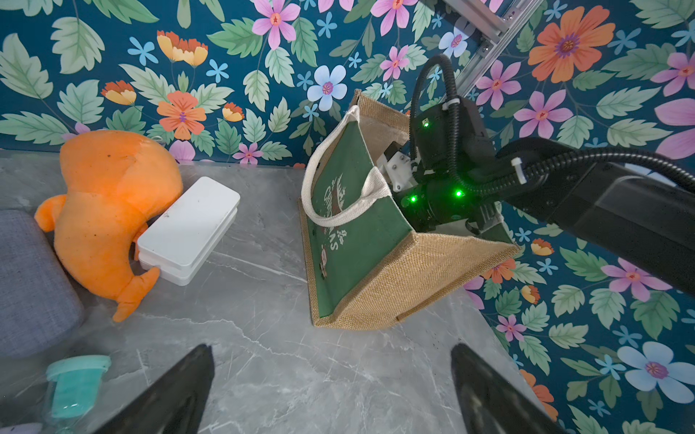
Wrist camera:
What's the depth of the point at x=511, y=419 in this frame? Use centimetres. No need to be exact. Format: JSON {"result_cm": 7}
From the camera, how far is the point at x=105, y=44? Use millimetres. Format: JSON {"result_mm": 303}
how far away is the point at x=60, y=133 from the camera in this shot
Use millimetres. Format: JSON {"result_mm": 353}
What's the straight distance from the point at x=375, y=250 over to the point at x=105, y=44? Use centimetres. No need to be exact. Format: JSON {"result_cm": 41}
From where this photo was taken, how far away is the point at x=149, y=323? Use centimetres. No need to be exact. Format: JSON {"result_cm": 29}
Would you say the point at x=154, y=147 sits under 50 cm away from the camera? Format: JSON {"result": true}
